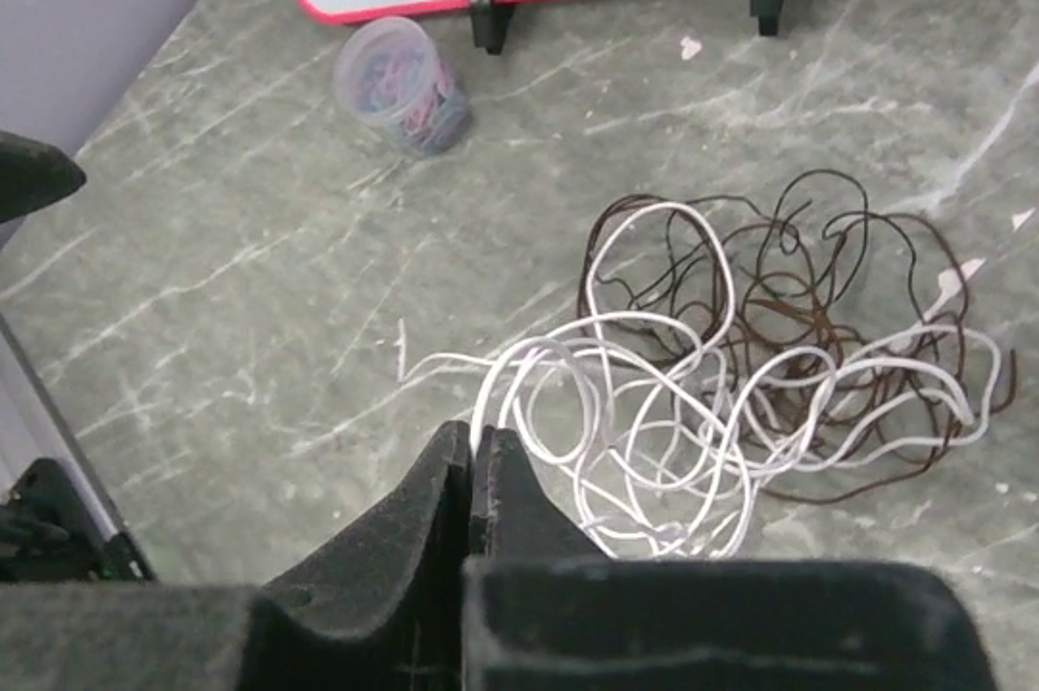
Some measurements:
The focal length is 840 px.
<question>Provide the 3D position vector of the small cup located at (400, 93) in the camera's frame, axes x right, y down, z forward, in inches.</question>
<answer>(-2.4, -5.2, 17.6)</answer>
